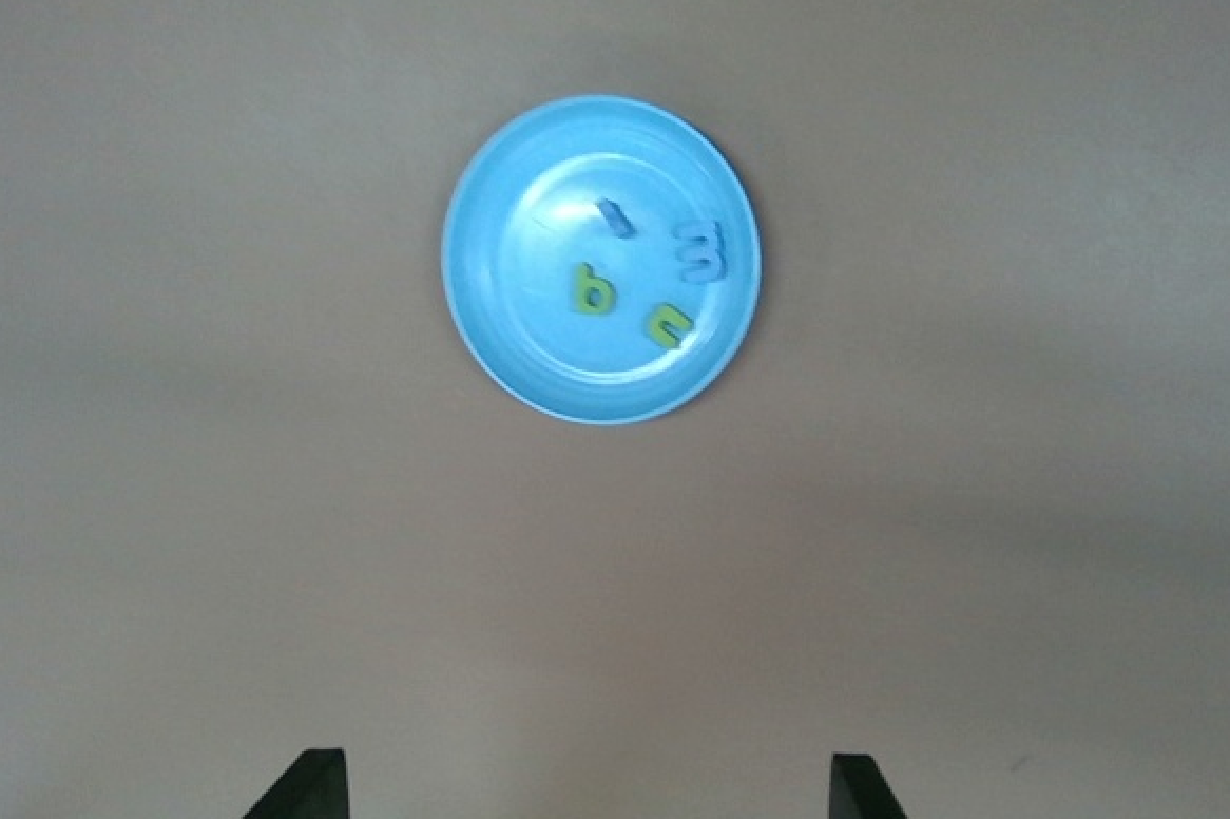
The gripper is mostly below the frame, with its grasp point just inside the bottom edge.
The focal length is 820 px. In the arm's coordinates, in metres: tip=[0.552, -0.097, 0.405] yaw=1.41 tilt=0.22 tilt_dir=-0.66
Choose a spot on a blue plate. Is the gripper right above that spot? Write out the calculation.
Blue plate: pixel (602, 237)
Where the gripper would land: (685, 415)
Offset right in the picture ≈ -0.051 m
Offset up in the picture ≈ 0.117 m
Picture right, in the arm's axes = (cos(yaw), sin(yaw)) = (cos(1.41), sin(1.41)) = (0.160, 0.987)
Picture up, in the arm's axes = (-sin(yaw), cos(yaw)) = (-0.987, 0.160)
Move = offset right × picture right + offset up × picture up = -0.051 × (0.160, 0.987) + 0.117 × (-0.987, 0.160) = (-0.124, -0.032) m
Goal = tip + move = (0.552, -0.097) + (-0.124, -0.032) = (0.428, -0.129) m
Distance to move = √((-0.124)² + (-0.032)²) = 0.128 m
Lined up (within 0.02 m)? 0.128 ≥ 0.02, so no
